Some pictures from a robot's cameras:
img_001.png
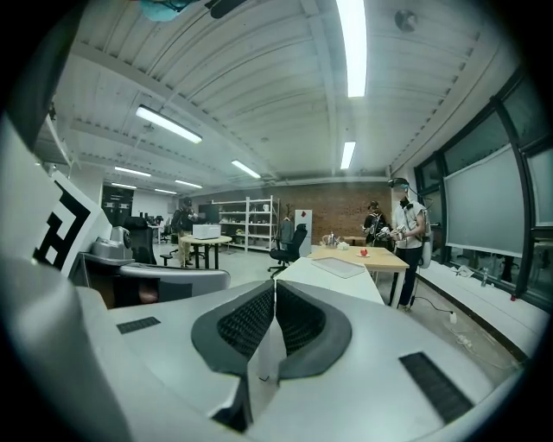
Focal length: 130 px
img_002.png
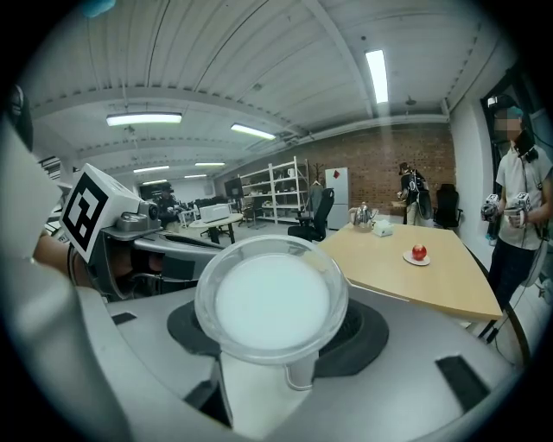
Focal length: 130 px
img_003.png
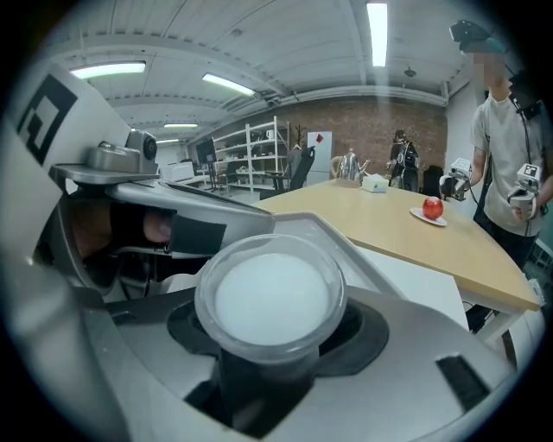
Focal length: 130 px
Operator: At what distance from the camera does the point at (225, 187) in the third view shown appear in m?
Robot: 4.37 m
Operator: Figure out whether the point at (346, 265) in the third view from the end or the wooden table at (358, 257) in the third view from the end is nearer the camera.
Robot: the point at (346, 265) in the third view from the end
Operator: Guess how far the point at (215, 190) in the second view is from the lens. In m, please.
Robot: 6.58 m
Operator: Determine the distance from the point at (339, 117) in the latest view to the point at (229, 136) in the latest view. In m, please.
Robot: 3.21 m
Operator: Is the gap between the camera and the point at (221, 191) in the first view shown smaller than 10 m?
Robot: yes
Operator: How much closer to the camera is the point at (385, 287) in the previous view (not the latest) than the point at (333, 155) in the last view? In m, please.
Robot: 2.46 m
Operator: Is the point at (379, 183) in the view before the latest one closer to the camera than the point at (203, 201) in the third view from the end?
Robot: yes
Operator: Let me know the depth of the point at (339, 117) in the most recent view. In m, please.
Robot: 2.42 m
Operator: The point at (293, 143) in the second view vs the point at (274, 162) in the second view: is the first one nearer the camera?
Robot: yes
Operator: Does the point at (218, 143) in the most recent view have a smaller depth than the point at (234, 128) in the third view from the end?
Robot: no
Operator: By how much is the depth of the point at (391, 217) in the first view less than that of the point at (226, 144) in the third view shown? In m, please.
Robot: 0.88 m
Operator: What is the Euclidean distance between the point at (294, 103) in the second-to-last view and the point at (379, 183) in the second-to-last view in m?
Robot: 2.60 m
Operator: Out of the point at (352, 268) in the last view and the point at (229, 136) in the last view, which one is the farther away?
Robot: the point at (229, 136) in the last view
